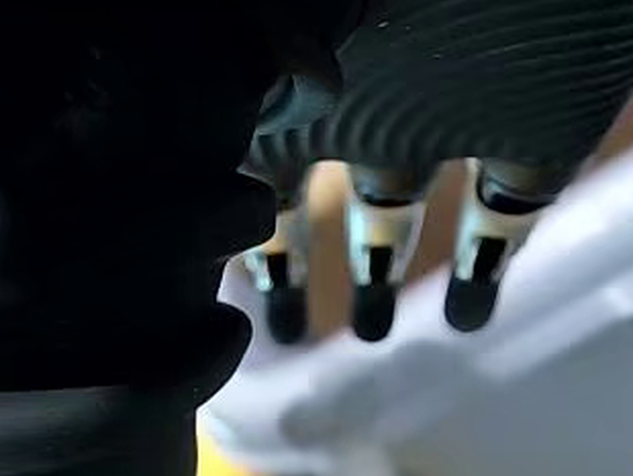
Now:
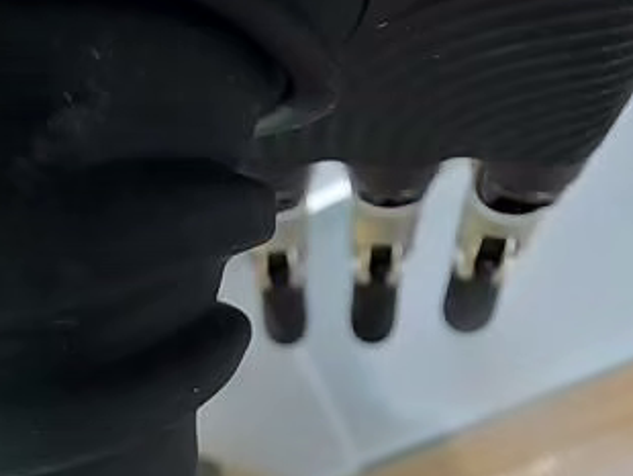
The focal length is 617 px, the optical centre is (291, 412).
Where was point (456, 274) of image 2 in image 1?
on the gripper
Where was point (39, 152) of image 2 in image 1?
on the gripper
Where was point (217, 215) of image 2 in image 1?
on the gripper
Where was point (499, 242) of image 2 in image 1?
on the gripper
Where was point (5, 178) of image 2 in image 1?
on the gripper
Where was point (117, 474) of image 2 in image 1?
on the gripper
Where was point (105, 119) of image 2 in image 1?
on the gripper
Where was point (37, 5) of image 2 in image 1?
on the gripper
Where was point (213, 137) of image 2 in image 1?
on the gripper
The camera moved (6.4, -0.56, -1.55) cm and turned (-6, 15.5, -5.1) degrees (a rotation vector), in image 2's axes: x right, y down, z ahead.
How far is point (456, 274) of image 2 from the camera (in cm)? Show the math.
In image 1: it moves with the camera, so can't triangulate
Depth by eye ≈ 15.9 cm
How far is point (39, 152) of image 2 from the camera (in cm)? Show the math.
In image 1: it moves with the camera, so can't triangulate
Depth by eye ≈ 4.6 cm
